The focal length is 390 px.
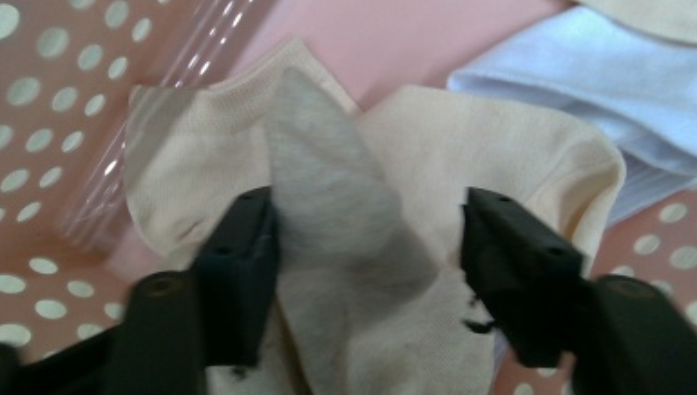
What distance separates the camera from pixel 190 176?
15.0 centimetres

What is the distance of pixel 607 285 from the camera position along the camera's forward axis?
0.220 ft

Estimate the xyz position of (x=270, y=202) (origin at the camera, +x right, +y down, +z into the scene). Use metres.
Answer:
(-0.019, 0.001, 0.096)

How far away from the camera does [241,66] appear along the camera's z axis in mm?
152

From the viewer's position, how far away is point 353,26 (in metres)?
0.153

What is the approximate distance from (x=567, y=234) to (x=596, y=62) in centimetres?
6.5

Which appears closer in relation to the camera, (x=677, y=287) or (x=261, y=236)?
(x=261, y=236)

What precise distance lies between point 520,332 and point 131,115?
143 millimetres

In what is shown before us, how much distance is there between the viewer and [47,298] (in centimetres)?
12.8

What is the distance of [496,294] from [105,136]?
14.4 centimetres

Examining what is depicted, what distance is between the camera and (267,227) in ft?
0.286

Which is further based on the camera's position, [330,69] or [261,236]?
[330,69]

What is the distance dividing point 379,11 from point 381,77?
25 millimetres

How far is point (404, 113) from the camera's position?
140 millimetres

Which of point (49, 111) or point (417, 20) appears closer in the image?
point (49, 111)

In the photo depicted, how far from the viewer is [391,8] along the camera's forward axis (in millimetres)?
153

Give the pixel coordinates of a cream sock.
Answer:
[381,279]

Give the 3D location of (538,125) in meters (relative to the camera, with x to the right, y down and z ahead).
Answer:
(0.063, -0.024, 0.133)
